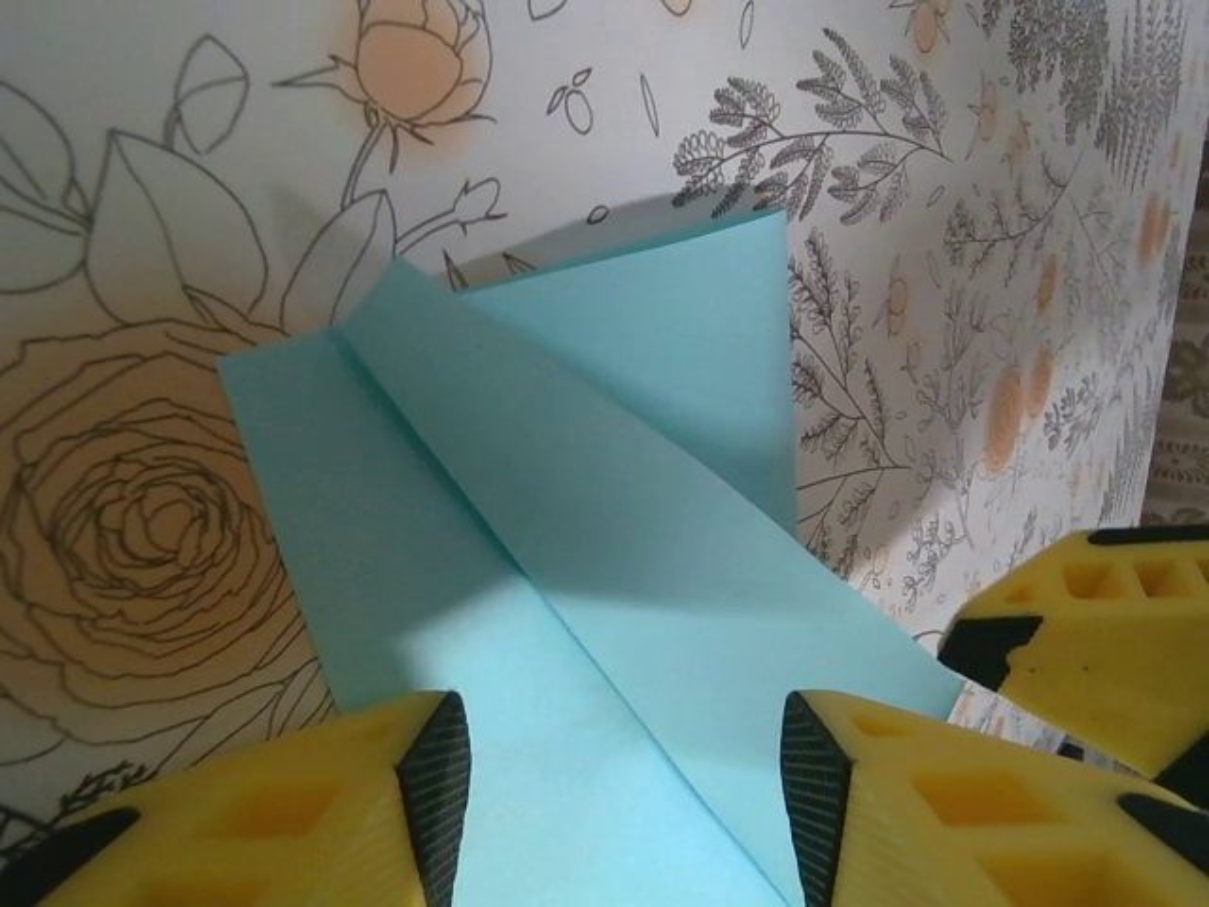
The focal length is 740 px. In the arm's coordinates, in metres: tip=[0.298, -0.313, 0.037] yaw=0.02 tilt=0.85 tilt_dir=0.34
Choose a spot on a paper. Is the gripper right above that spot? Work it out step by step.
Paper: at (450, 624)
Where the gripper would land: (517, 669)
Gap right in the image ≈ -0.011 m
Gap up in the image ≈ 0.011 m
Image right, in the arm's axes = (cos(yaw), sin(yaw)) = (cos(0.02), sin(0.02)) = (1.000, 0.020)
Image up, in the arm's axes = (-sin(yaw), cos(yaw)) = (-0.020, 1.000)
Move = gap right · image right + gap up · image up = -0.011 · (1.000, 0.020) + 0.011 · (-0.020, 1.000) = (-0.011, 0.011) m
Goal = tip + move = (0.298, -0.313) + (-0.011, 0.011) = (0.287, -0.302) m
Distance to move = √((-0.011)² + 0.011²) = 0.016 m
Lined up (within 0.02 m)? 0.016 < 0.02, so yes
